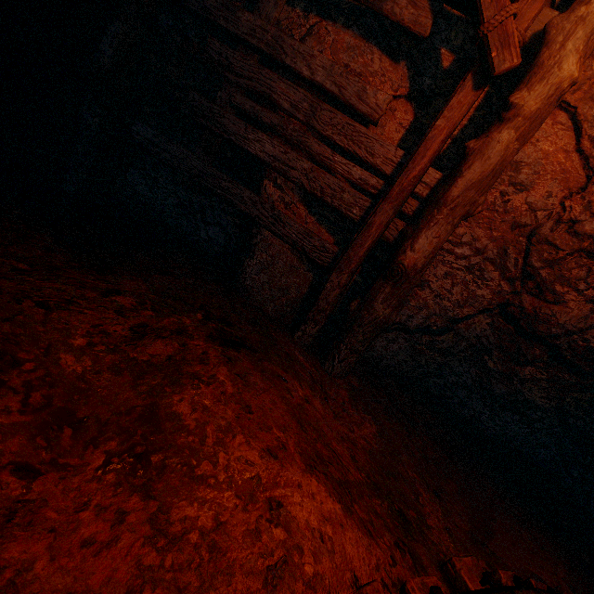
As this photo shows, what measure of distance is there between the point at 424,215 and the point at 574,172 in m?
1.55

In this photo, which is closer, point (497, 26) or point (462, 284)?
point (497, 26)

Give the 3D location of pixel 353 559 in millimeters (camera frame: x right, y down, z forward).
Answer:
(258, 1205, 1365)

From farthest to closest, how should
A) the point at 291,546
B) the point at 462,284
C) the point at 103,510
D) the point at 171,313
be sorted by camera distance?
the point at 462,284 > the point at 171,313 > the point at 291,546 > the point at 103,510

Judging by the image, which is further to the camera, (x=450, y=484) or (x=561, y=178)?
(x=561, y=178)

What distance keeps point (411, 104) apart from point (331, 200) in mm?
1213

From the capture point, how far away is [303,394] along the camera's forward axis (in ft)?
7.47

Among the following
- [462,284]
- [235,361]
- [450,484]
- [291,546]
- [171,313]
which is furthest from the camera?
[462,284]

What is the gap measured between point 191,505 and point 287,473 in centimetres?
49

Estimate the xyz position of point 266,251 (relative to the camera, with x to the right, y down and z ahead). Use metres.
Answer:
(-0.32, -0.48, 3.11)

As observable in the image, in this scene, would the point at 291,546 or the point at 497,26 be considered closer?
the point at 291,546

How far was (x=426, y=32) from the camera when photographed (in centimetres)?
241

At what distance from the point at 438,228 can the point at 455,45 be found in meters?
1.76

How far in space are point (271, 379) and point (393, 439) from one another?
1.34 meters

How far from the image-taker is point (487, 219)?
3076 mm

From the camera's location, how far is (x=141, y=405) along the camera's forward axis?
1491 mm

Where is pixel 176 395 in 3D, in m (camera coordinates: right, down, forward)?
(-0.64, 0.53, 1.58)

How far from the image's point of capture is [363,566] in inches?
54.1

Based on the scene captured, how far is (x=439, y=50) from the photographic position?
8.94 ft

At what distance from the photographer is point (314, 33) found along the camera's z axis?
9.28 ft

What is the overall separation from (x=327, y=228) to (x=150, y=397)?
2366 mm

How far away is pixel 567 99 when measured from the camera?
8.48ft

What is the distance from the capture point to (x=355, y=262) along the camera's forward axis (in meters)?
2.75
